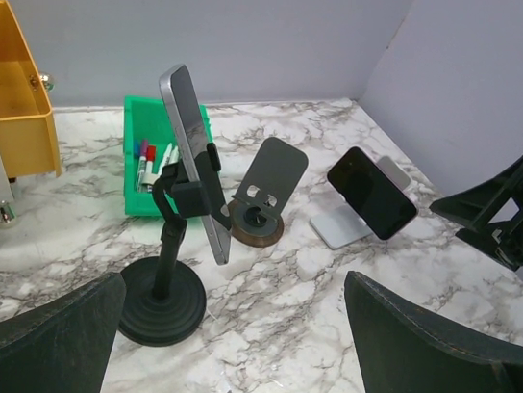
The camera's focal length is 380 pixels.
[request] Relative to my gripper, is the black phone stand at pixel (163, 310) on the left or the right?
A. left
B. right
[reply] A
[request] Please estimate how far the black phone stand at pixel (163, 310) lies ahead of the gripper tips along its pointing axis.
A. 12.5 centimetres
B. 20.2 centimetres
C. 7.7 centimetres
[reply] A
